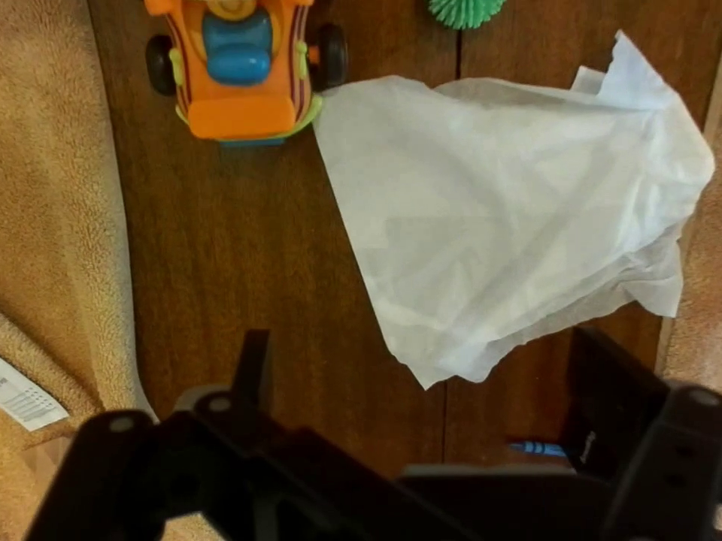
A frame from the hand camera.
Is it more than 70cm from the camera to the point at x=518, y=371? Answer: no
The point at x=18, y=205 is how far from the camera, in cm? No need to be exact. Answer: I'd estimate 30cm.
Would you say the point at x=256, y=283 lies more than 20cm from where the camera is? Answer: yes
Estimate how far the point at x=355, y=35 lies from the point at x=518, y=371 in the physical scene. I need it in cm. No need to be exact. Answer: Around 24cm, point to point.
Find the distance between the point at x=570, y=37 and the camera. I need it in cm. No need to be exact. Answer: Depth: 30cm.
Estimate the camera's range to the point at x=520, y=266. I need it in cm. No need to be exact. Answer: The camera is 33cm from the point at x=520, y=266.
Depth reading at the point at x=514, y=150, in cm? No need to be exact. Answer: It's roughly 31cm from the lens.
